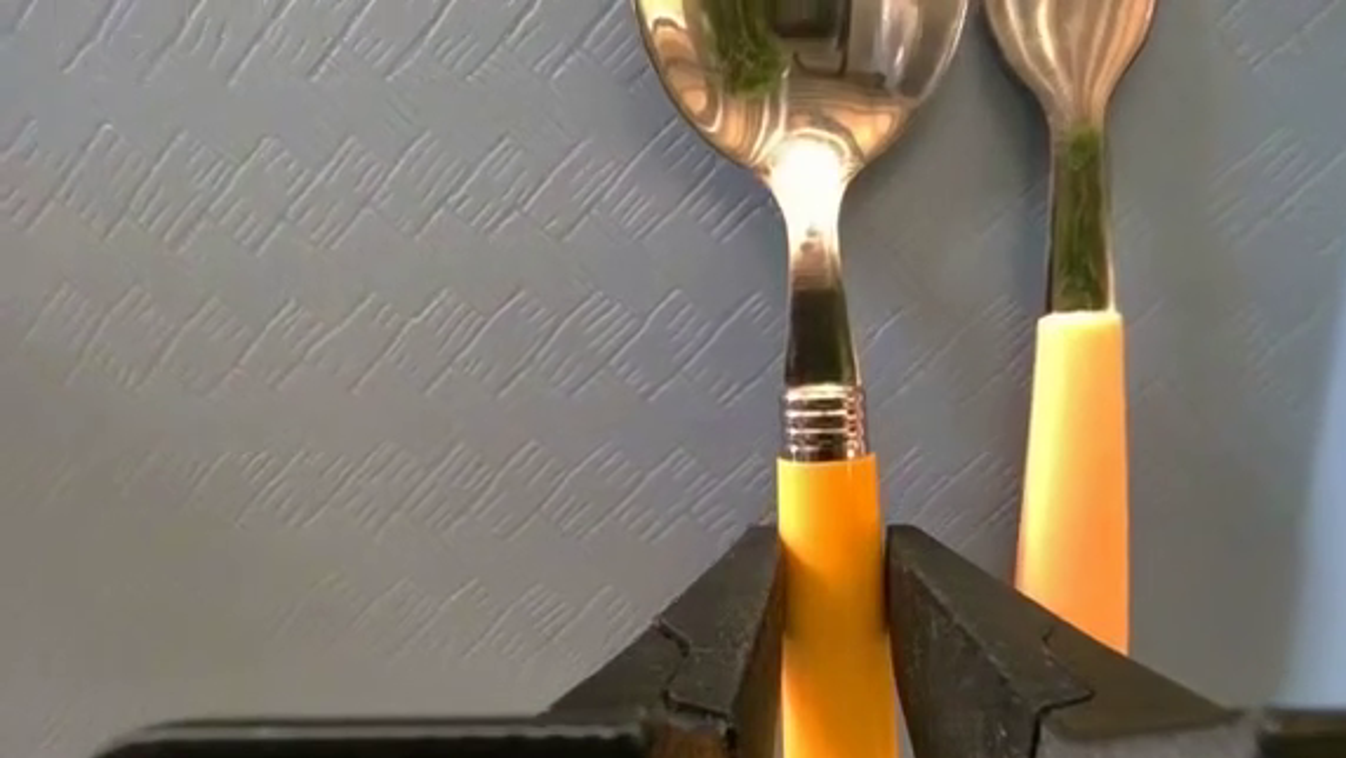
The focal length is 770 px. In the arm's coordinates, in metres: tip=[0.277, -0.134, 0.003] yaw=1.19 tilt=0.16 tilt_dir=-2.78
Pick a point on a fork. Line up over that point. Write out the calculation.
Fork: at (1071, 424)
Where the gripper would land: (842, 555)
Offset right in the image ≈ 0.030 m
Offset up in the image ≈ 0.019 m
Image right, in the arm's axes = (cos(yaw), sin(yaw)) = (cos(1.19), sin(1.19)) = (0.372, 0.928)
Image up, in the arm's axes = (-sin(yaw), cos(yaw)) = (-0.928, 0.372)
Move = offset right × image right + offset up × image up = 0.030 × (0.372, 0.928) + 0.019 × (-0.928, 0.372) = (-0.006, 0.035) m
Target = tip + move = (0.277, -0.134) + (-0.006, 0.035) = (0.271, -0.099) m
Distance to move = √((-0.006)² + 0.035²) = 0.036 m
Already lined up (within 0.02 m)? 0.036 ≥ 0.02, so no
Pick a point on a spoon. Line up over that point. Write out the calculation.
Spoon: at (801, 74)
Where the gripper would land: (842, 555)
Offset right in the image ≈ -0.007 m
Offset up in the image ≈ 0.064 m
Image right, in the arm's axes = (cos(yaw), sin(yaw)) = (cos(1.19), sin(1.19)) = (0.372, 0.928)
Image up, in the arm's axes = (-sin(yaw), cos(yaw)) = (-0.928, 0.372)
Move = offset right × image right + offset up × image up = -0.007 × (0.372, 0.928) + 0.064 × (-0.928, 0.372) = (-0.062, 0.017) m
Target = tip + move = (0.277, -0.134) + (-0.062, 0.017) = (0.215, -0.117) m
Distance to move = √((-0.062)² + 0.017²) = 0.064 m
Already lined up (within 0.02 m)? 0.064 ≥ 0.02, so no
